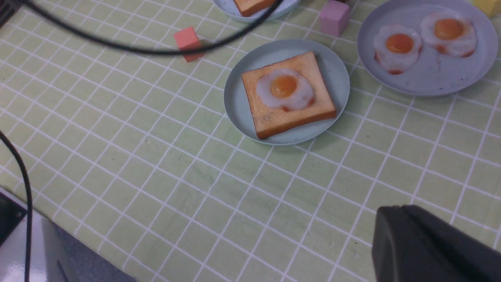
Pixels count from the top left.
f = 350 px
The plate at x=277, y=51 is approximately 19 centimetres in width.
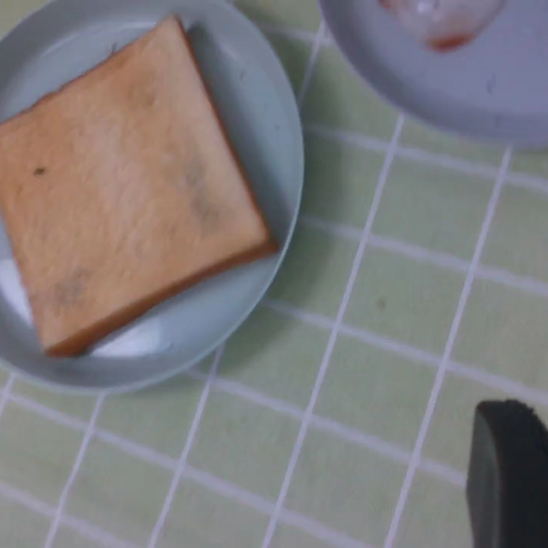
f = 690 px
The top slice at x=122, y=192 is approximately 12 centimetres in width.
